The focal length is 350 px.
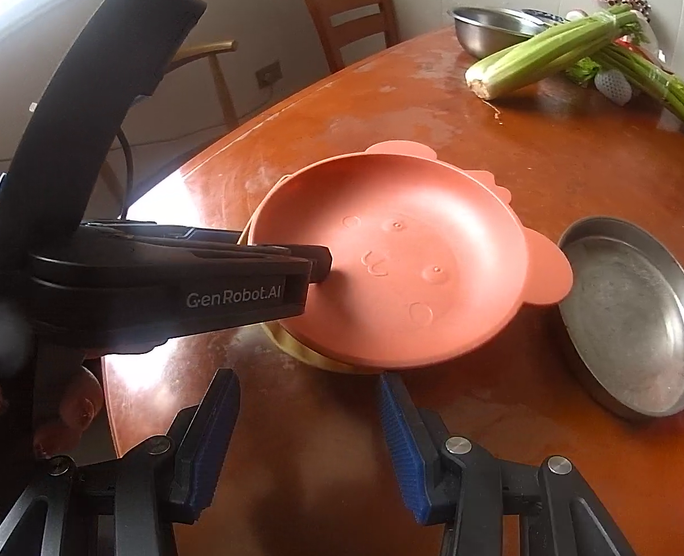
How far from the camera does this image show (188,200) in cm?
26.0

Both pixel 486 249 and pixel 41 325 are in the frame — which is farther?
pixel 486 249

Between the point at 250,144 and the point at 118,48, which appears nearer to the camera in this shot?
the point at 118,48

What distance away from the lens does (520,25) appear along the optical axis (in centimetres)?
39.8

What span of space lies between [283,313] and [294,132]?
0.809 feet

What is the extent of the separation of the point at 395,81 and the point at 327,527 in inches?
16.67

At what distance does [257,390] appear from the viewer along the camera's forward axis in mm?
166

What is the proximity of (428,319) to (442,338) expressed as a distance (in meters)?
0.014

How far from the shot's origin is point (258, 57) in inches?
39.16

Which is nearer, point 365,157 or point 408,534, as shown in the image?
point 408,534

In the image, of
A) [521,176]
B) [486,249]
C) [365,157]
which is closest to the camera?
[486,249]

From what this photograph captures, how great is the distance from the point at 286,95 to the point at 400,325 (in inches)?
49.99

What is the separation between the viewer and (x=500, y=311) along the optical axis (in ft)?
0.441

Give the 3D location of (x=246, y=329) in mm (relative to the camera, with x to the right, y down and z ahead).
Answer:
(-52, 29, 188)

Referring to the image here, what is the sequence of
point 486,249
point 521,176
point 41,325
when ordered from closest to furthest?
point 41,325, point 486,249, point 521,176

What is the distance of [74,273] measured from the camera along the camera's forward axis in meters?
0.058

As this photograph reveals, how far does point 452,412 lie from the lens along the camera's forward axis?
0.153 m

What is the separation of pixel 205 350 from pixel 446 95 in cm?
34.6

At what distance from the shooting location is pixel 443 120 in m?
0.305

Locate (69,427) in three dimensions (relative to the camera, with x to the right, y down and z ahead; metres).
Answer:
(-0.093, 0.052, 0.086)

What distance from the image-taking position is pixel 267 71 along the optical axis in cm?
105.5

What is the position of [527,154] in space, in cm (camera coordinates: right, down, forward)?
(16.7, -11.0, 27.0)

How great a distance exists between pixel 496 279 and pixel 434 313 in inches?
1.34
